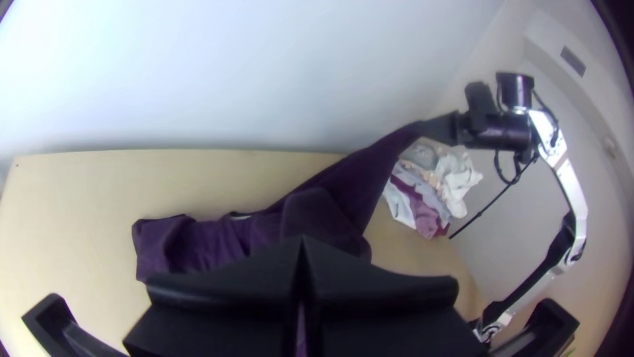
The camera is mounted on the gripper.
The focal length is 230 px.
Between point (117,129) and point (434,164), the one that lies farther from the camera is point (434,164).
